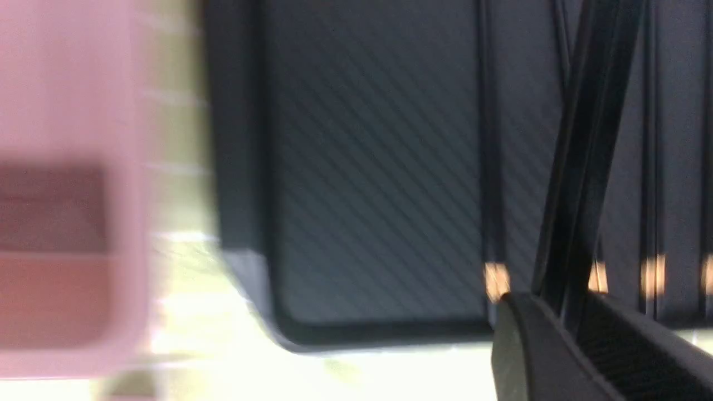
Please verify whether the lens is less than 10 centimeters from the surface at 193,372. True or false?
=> False.
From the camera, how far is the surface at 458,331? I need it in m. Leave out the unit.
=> 0.334
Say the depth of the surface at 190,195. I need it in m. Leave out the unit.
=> 0.299
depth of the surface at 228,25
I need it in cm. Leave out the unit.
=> 28.9
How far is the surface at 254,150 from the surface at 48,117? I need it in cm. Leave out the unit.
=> 11.3
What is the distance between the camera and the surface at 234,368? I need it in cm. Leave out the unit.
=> 31.7
